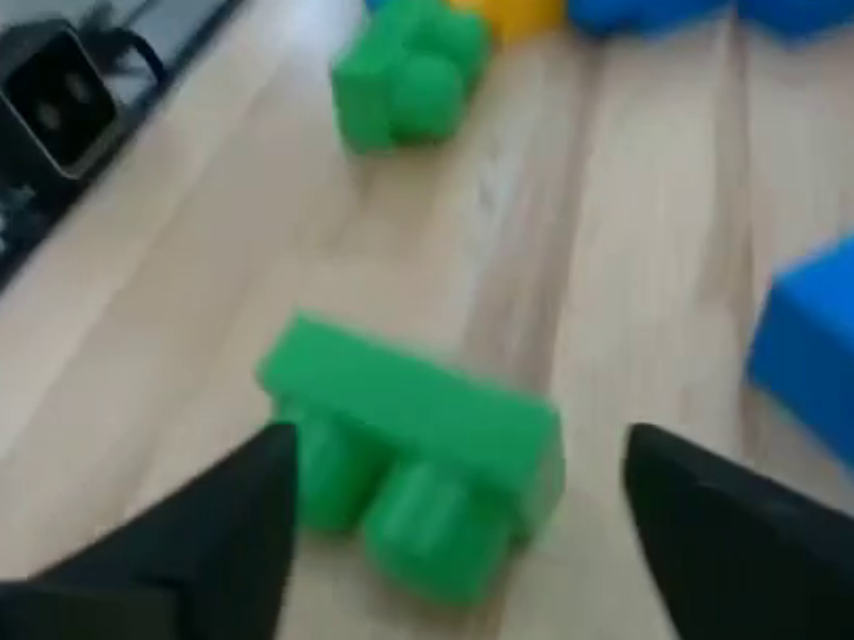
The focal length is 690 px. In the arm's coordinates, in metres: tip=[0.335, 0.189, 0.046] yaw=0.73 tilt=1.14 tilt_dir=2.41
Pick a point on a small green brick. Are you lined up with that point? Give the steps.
Small green brick: pixel (411, 448)
Spot straight below the gripper: (494, 537)
Gap right in the image ≈ -0.013 m
Gap up in the image ≈ 0.013 m
Image right, in the arm's axes = (cos(yaw), sin(yaw)) = (cos(0.73), sin(0.73)) = (0.745, 0.667)
Image up, in the arm's axes = (-sin(yaw), cos(yaw)) = (-0.667, 0.745)
Move = gap right × image right + gap up × image up = -0.013 × (0.745, 0.667) + 0.013 × (-0.667, 0.745) = (-0.018, 0.001) m
Target = tip + move = (0.335, 0.189) + (-0.018, 0.001) = (0.317, 0.190) m
Distance to move = √((-0.018)² + 0.001²) = 0.018 m
Lined up (within 0.02 m)? 0.018 < 0.02, so yes
